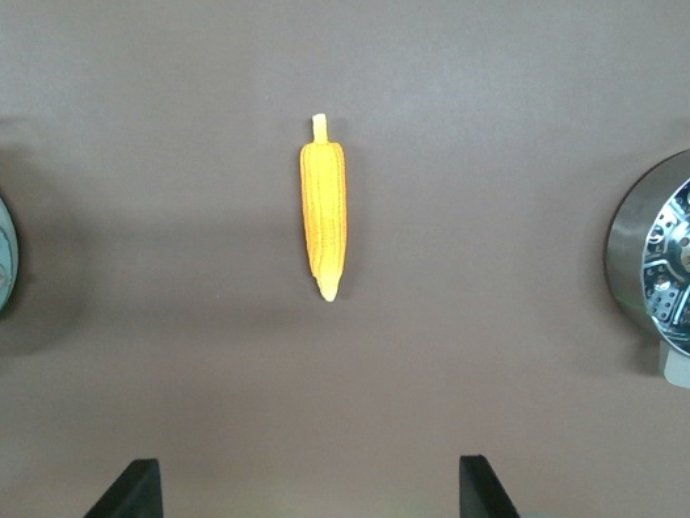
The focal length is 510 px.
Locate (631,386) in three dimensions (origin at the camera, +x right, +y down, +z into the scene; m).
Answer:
(0.364, 0.161, 0.633)

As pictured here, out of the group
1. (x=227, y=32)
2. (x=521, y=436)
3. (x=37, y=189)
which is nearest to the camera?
(x=227, y=32)

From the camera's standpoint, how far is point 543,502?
2.197ft

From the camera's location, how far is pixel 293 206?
23.38 inches

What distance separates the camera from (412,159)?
0.580 m

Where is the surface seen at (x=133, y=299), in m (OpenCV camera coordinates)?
(-0.260, 0.050, 0.621)

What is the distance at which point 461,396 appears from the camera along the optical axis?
2.098ft

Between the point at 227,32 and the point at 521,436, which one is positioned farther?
the point at 521,436

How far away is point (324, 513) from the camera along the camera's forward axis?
679 mm

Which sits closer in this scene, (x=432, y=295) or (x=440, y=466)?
(x=432, y=295)

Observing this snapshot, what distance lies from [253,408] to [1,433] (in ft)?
1.127

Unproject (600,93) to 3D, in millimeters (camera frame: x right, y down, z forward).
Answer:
(280, -181, 560)

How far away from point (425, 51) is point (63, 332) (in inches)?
21.59

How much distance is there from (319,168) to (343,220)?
63mm

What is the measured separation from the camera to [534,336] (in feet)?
2.037

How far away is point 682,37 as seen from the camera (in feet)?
1.793

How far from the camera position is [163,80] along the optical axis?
1.861 ft

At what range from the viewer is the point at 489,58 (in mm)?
555

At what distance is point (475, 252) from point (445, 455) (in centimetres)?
27.4

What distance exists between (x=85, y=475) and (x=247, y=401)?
254 millimetres

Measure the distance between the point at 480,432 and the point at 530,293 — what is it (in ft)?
0.636

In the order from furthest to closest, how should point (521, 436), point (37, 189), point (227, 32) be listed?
point (521, 436) → point (37, 189) → point (227, 32)

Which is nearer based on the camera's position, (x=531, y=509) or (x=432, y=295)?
(x=432, y=295)
